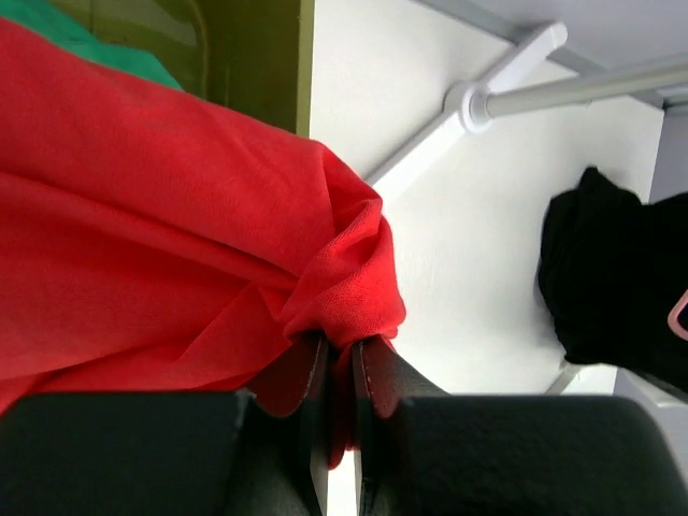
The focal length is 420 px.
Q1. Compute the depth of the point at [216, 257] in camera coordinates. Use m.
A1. 0.154 m

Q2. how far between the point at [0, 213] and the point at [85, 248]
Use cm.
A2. 2.7 cm

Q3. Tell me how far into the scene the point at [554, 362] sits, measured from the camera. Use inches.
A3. 26.8 in

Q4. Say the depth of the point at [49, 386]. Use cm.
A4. 16.2 cm

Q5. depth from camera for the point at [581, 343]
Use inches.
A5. 24.0 in

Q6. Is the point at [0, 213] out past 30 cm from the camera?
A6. No

